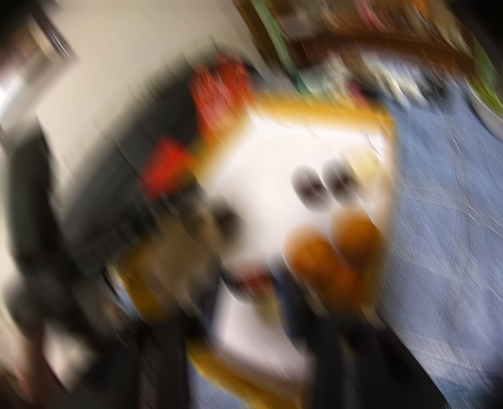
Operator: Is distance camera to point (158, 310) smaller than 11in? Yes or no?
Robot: yes
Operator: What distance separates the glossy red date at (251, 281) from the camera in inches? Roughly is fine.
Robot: roughly 4in
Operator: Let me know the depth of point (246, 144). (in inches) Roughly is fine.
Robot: roughly 11in
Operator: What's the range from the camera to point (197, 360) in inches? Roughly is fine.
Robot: roughly 4in
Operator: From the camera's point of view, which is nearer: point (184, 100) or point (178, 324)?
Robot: point (178, 324)
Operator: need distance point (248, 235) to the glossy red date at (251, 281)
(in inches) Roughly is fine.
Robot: roughly 3in
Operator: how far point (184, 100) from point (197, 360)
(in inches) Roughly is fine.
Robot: roughly 46in
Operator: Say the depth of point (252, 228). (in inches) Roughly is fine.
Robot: roughly 8in
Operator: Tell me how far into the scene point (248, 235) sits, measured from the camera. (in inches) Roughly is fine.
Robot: roughly 8in
